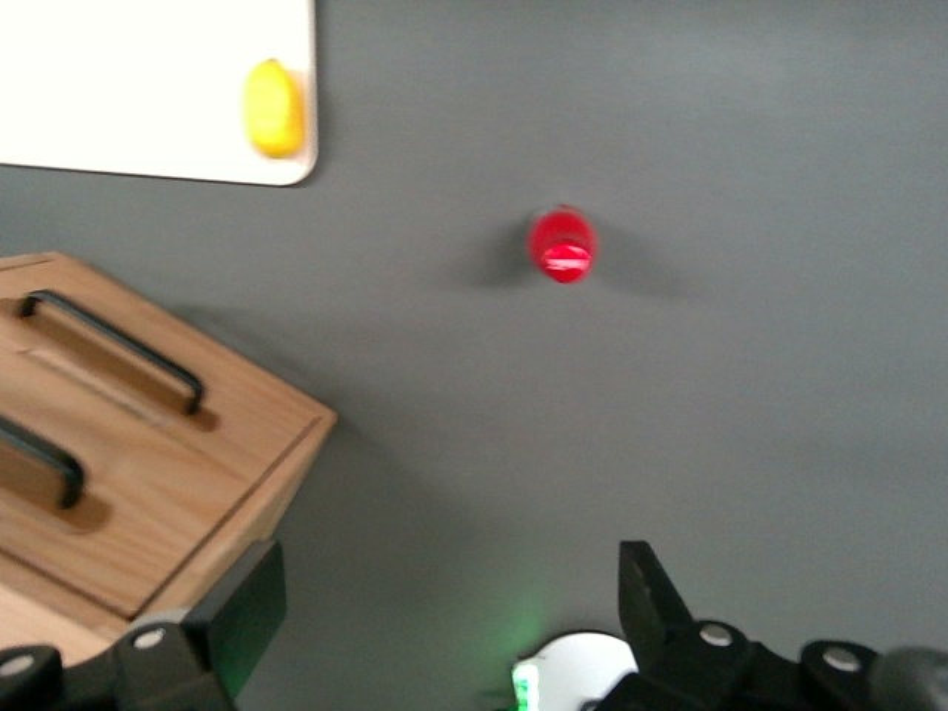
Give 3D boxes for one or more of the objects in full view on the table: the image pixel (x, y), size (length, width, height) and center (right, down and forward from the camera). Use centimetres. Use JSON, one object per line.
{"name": "red bottle", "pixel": [562, 243], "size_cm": [4.8, 3.8, 18.9], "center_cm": [6.8, -9.8, 46.1]}

